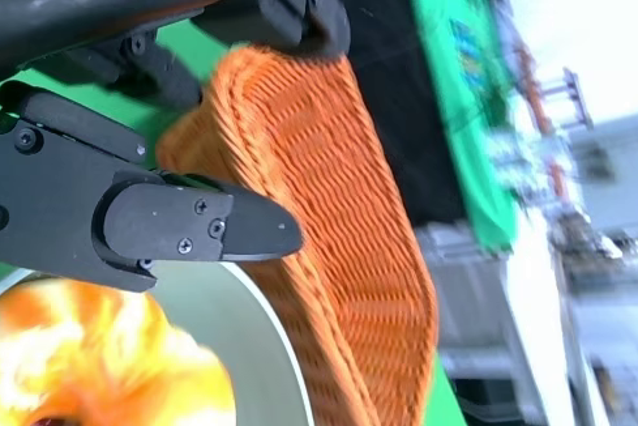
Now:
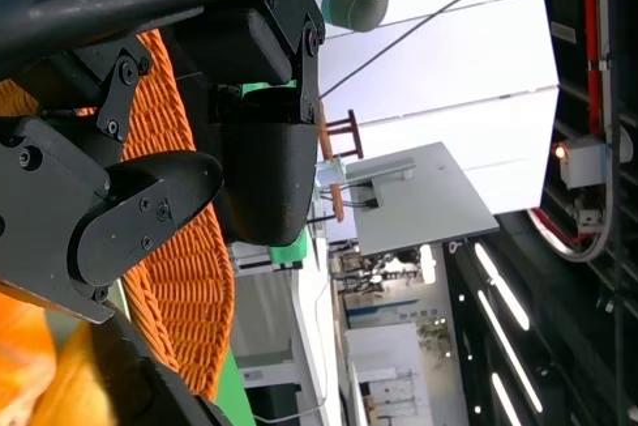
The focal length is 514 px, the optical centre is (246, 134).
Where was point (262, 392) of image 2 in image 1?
[474, 381]
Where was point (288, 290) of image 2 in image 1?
[498, 278]
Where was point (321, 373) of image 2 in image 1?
[545, 370]
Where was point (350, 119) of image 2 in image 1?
[570, 82]
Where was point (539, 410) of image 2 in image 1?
out of view
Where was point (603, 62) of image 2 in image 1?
out of view
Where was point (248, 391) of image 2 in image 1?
[457, 382]
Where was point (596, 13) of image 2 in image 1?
out of view
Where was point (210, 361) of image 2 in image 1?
[414, 396]
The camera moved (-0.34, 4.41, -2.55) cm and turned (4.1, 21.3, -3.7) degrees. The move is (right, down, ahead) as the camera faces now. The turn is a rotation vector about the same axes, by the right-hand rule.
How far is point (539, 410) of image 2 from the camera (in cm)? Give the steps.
Match in image 1: out of view, so can't triangulate
Estimated depth ≈ 511.7 cm
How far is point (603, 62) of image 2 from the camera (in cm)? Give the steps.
Match in image 1: out of view, so can't triangulate
Estimated depth ≈ 349.9 cm
